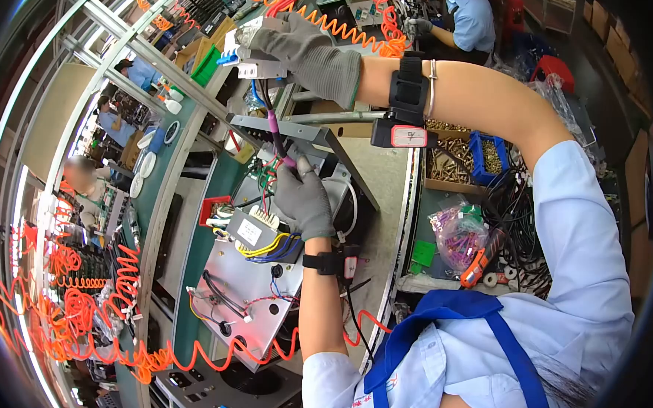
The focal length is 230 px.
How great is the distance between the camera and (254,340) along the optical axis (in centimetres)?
42.7

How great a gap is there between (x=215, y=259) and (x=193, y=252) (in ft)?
1.985

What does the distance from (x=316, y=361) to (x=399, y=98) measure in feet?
1.120

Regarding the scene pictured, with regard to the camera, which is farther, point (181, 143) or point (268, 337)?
point (181, 143)

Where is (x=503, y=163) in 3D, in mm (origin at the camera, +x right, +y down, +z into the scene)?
(506, -105, 494)

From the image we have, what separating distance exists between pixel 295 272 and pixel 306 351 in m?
0.170

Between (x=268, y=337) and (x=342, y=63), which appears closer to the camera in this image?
(x=342, y=63)

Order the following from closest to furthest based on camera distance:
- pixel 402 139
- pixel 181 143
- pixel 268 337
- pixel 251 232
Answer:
1. pixel 402 139
2. pixel 251 232
3. pixel 268 337
4. pixel 181 143

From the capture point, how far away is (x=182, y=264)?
0.994m

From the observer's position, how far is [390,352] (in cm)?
24.0

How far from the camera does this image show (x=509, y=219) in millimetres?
480

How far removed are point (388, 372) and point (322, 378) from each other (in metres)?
0.089

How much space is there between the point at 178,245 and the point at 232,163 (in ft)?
1.817

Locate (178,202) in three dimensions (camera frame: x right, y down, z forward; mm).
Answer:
(-834, 3, 1094)

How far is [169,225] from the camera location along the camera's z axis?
107.8cm

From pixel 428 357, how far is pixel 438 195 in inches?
21.06

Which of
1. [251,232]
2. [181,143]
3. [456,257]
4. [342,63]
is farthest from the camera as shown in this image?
[181,143]

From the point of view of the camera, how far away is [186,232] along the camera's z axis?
1030 millimetres

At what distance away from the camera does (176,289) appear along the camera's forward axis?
0.955 meters

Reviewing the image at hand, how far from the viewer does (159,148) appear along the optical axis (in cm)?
64.9

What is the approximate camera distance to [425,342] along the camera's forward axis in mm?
238

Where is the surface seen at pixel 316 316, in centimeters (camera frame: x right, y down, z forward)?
(-1.3, 17.2, 31.6)

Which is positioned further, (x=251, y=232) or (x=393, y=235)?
(x=393, y=235)
